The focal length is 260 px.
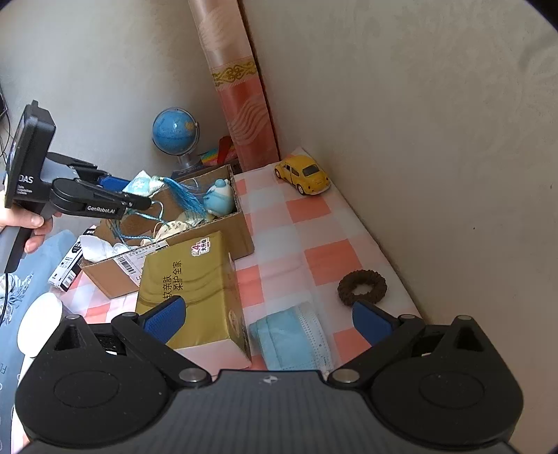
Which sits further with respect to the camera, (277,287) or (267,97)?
(267,97)

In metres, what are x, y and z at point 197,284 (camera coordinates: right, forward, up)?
(-0.064, 0.219, -0.040)

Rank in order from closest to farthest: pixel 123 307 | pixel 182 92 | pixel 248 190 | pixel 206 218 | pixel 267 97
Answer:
pixel 123 307
pixel 206 218
pixel 248 190
pixel 267 97
pixel 182 92

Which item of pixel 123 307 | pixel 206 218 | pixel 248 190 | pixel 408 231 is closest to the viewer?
pixel 408 231

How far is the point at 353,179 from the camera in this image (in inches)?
12.39

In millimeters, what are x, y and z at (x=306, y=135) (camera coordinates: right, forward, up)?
(70, 481, 203)

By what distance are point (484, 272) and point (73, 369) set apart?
0.649 feet

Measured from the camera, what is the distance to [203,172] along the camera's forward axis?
3.463ft

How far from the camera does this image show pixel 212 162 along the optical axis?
3.474 feet

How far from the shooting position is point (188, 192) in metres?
0.36

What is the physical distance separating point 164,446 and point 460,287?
0.20m

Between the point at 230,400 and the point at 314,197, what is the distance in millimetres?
357

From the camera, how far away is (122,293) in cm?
31.1

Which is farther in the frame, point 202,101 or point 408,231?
point 202,101

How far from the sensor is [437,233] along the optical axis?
16.9cm

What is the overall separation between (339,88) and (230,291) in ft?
0.81

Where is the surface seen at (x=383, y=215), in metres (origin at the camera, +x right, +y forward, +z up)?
(0.120, 0.260, 0.024)

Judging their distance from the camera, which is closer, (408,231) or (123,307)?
(408,231)

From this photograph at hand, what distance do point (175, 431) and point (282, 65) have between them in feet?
1.89

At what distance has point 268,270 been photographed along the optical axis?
295 millimetres

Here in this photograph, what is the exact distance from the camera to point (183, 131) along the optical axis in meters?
0.97

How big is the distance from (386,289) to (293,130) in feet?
1.54

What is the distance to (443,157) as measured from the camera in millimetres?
137
